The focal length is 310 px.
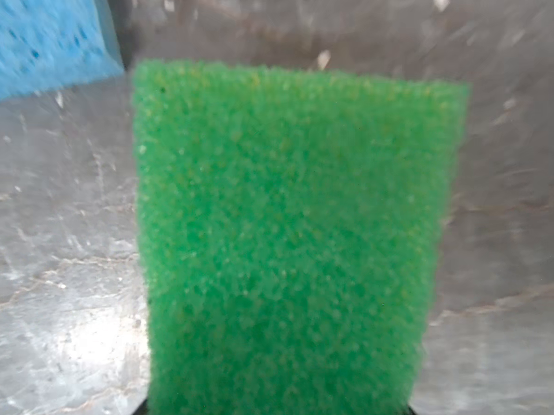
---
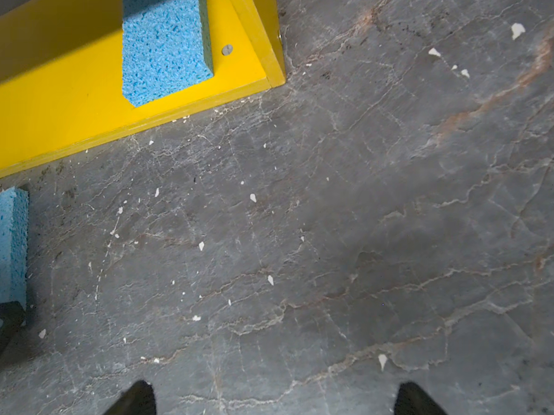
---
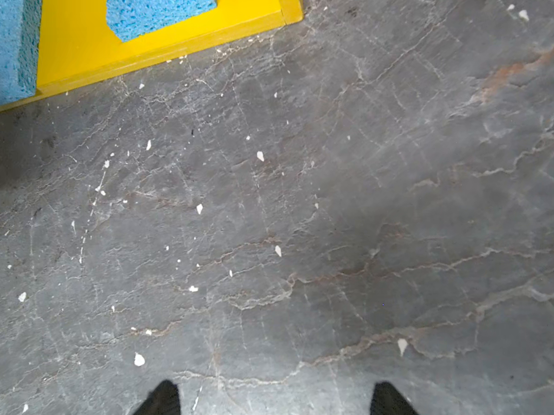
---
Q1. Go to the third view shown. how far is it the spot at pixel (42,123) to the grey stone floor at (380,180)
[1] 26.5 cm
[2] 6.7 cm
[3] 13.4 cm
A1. 1

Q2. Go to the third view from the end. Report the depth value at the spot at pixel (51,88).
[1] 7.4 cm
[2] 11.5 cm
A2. 2

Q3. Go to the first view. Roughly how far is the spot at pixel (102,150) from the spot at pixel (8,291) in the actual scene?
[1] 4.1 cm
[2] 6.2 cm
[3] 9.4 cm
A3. 2

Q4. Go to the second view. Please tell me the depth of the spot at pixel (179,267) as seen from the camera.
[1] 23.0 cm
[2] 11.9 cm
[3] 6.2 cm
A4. 1

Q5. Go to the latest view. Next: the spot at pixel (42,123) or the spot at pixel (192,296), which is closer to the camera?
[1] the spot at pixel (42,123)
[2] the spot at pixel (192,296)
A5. 2

